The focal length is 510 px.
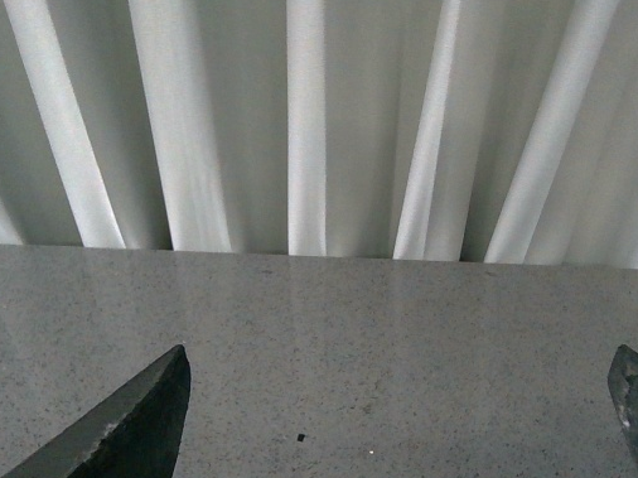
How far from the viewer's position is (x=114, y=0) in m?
0.545

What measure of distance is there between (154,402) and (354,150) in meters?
0.522

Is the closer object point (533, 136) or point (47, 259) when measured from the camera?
point (533, 136)

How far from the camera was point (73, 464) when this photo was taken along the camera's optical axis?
2.64 inches

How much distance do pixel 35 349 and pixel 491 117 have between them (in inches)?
21.13

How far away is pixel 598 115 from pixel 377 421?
1.295 feet

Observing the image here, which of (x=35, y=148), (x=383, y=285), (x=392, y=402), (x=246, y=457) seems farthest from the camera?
(x=35, y=148)

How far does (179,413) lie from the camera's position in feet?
0.311

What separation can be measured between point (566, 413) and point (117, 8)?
59.7cm

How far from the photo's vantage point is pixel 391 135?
59.0cm

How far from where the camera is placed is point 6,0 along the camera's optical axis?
517 millimetres

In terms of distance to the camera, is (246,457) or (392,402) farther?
(392,402)

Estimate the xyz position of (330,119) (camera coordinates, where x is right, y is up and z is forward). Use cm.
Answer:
(1.4, 13.0, 55.3)

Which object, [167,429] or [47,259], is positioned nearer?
[167,429]

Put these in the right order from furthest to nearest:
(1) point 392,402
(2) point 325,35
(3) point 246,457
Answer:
1. (2) point 325,35
2. (1) point 392,402
3. (3) point 246,457

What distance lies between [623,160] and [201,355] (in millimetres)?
526

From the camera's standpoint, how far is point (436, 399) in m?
0.446

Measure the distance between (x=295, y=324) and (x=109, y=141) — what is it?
0.303 meters

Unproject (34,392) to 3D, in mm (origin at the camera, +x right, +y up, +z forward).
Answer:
(-257, -139, 462)

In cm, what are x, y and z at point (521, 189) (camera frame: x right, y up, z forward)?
(23.4, 5.7, 57.0)

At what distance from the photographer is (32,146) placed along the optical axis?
0.642m

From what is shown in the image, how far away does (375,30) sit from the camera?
20.44 inches

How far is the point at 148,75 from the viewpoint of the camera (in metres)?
0.544
